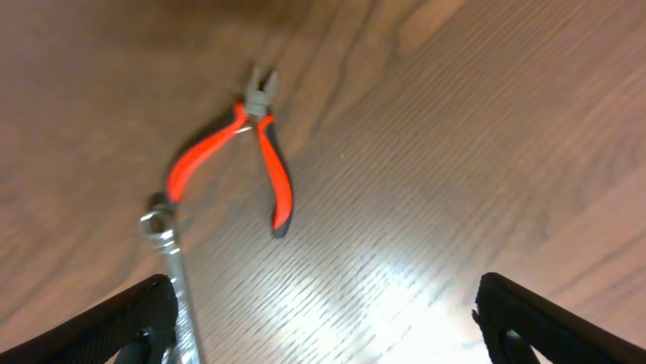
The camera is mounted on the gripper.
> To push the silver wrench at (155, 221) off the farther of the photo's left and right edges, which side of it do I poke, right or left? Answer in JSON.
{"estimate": "left"}
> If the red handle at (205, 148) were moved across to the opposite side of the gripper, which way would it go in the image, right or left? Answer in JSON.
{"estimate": "right"}
